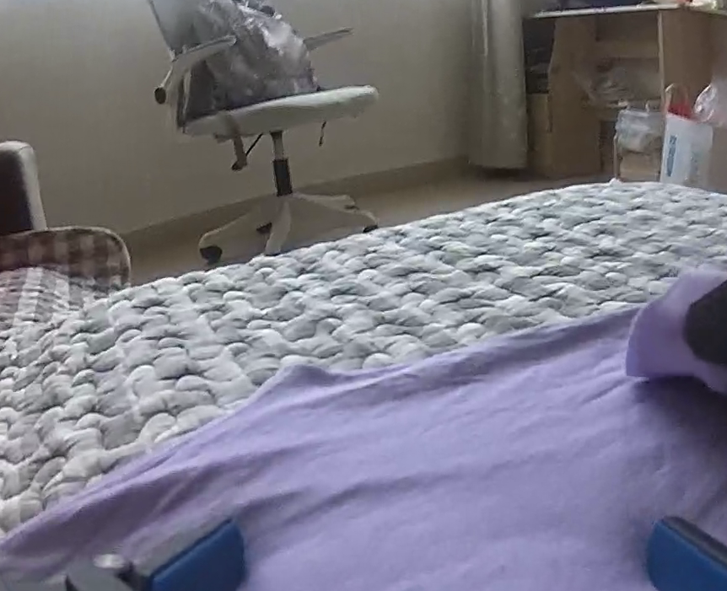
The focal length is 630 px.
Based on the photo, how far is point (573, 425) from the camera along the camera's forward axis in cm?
18.7

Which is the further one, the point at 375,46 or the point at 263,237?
the point at 375,46

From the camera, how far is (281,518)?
15.6 cm

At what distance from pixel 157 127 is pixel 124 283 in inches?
64.34

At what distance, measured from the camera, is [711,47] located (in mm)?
1893

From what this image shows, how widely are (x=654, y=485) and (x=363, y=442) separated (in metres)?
0.087

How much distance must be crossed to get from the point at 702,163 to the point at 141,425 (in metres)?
1.959

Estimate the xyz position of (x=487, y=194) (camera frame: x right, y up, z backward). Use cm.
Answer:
(46.0, 38.7, -233.6)

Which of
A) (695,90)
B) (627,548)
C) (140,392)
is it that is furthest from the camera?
(695,90)

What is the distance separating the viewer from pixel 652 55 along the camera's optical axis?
2141mm

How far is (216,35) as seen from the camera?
1.717m

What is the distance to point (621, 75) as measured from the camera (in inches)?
92.18

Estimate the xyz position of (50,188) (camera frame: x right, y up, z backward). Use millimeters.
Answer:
(-1119, 406, -2035)

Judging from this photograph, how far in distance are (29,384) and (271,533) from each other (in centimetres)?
20.4

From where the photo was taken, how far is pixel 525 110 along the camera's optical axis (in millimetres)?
2516

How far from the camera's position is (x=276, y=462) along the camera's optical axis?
17.8 centimetres

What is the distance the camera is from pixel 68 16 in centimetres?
192.0

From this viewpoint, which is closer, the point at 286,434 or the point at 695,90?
the point at 286,434

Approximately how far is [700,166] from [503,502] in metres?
1.952

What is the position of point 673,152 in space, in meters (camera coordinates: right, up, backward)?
(0.981, 0.493, -1.837)

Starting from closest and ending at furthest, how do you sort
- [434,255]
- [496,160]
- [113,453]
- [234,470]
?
[234,470]
[113,453]
[434,255]
[496,160]

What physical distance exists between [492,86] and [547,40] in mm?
318

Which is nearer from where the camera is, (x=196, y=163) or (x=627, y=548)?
(x=627, y=548)
